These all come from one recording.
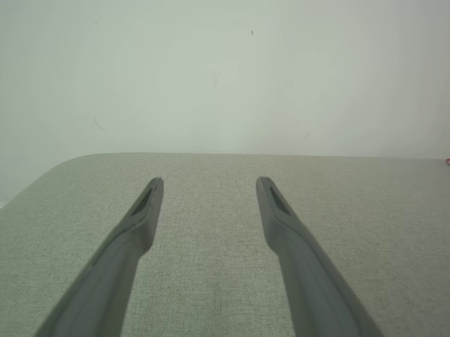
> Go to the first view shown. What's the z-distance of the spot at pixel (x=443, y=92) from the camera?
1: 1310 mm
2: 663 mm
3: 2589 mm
2
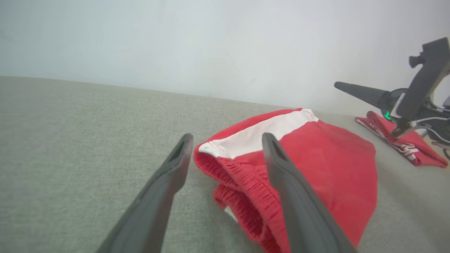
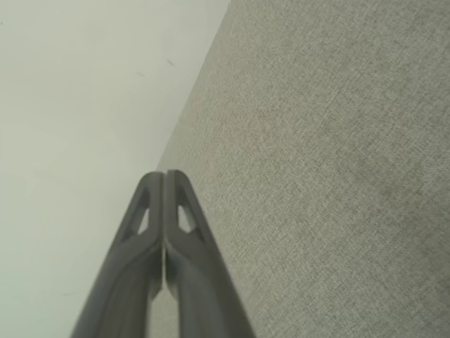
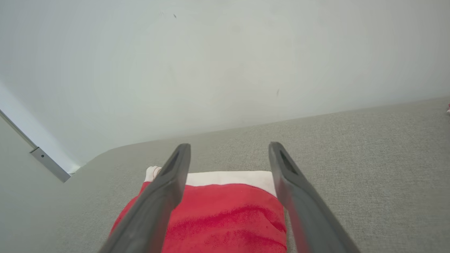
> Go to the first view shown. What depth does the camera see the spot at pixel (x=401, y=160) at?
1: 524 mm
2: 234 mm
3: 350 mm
1
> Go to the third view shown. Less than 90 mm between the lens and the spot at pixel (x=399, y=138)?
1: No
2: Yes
1
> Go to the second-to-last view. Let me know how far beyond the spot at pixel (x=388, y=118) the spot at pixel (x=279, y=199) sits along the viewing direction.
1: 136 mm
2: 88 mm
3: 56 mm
3
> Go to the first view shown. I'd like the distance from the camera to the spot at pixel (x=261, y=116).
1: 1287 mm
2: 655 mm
2
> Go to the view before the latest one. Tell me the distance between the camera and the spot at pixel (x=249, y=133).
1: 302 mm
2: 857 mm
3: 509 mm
1
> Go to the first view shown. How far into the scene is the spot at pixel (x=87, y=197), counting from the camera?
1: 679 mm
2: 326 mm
2
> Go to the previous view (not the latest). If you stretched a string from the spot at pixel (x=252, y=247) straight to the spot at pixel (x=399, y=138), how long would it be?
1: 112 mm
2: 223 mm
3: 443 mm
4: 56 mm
1
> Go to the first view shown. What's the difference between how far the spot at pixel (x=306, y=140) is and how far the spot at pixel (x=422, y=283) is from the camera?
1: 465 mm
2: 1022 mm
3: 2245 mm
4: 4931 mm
1
